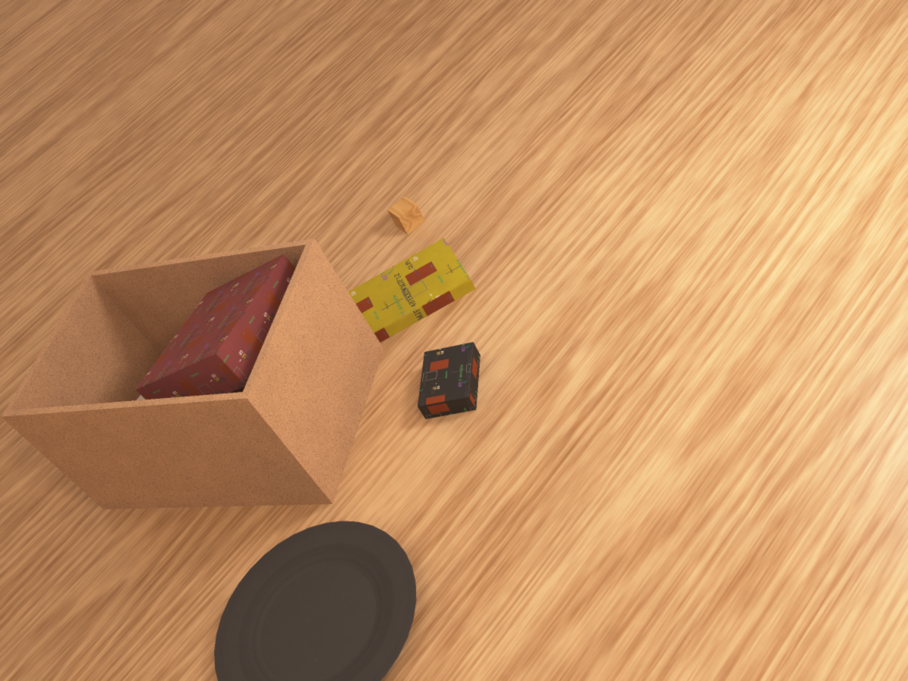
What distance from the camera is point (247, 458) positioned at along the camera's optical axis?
1.24 m

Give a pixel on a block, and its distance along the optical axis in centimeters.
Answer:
[405,215], 158.2 centimeters

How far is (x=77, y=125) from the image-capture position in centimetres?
236.4

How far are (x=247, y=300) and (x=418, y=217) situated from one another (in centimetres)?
42.9

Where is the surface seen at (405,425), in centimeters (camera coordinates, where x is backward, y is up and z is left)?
(-132.4, -11.2, 6.4)

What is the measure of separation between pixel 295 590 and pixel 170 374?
29.9 centimetres

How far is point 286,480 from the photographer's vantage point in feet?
4.12

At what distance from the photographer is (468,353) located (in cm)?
132.7

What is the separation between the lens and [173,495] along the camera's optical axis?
4.439 ft

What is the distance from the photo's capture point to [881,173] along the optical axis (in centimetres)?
131.1

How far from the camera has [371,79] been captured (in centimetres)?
198.5

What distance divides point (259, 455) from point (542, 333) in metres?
0.40

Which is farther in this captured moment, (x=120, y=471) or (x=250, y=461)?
(x=120, y=471)

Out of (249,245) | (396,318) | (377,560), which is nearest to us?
(377,560)

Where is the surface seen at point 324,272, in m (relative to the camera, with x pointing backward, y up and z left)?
(-1.308, 0.089, 0.169)

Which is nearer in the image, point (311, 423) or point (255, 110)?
point (311, 423)

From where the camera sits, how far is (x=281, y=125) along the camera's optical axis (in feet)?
6.55

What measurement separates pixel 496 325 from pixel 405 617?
44.2 centimetres
